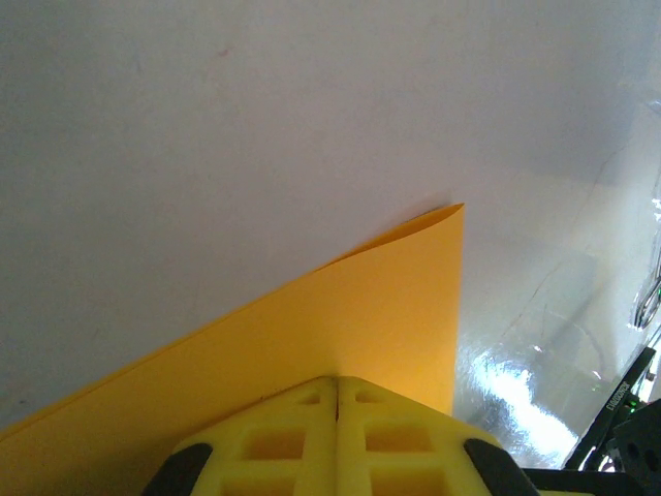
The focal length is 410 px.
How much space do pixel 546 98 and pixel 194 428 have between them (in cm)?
12.2

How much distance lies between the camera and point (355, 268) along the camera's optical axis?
0.276 feet

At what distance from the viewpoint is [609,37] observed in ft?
0.427

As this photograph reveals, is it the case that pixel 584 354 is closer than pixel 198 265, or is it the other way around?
pixel 198 265

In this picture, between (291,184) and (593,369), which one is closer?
(291,184)

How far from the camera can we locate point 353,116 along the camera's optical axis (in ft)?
0.234

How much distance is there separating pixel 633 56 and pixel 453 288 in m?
0.118

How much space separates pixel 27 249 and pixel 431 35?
0.075m

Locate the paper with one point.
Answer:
(341,310)

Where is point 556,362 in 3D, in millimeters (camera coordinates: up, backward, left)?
(-61, -213, -119)

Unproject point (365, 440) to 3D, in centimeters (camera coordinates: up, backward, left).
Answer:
(-3.1, -6.5, -0.5)

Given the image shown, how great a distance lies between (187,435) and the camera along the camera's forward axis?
70 mm

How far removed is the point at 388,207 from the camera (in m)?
0.085

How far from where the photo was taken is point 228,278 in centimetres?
6.5

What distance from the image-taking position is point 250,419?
7.1 cm

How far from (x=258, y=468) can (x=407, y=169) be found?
61 millimetres

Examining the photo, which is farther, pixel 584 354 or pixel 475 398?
pixel 584 354

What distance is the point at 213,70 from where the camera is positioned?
0.054m
